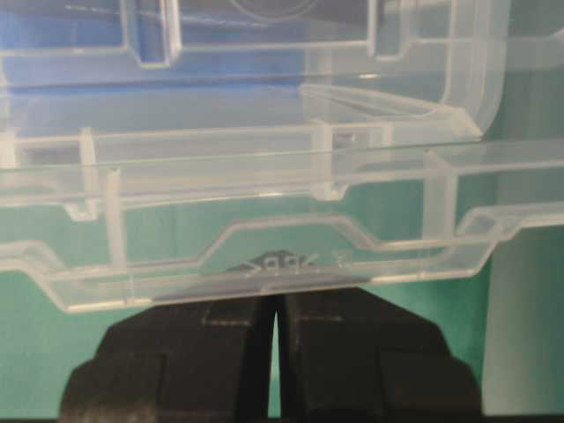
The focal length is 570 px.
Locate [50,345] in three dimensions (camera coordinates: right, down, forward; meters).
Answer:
(-0.137, 0.076, 0.344)

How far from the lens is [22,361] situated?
13.46 inches

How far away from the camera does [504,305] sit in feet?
1.342

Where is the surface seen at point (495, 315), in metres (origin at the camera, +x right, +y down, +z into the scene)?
(0.156, 0.068, 0.411)

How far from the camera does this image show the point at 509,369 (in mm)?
422

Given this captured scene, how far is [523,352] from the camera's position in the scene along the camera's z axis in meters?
0.414

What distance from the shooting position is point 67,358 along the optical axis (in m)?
0.348

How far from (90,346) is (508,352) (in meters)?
0.292

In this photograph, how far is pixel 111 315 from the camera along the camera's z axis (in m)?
0.348

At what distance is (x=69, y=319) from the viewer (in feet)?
1.127

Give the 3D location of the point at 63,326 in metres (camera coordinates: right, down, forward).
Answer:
(-0.129, 0.064, 0.344)

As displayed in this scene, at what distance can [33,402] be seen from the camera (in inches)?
13.76

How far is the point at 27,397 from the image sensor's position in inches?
13.70
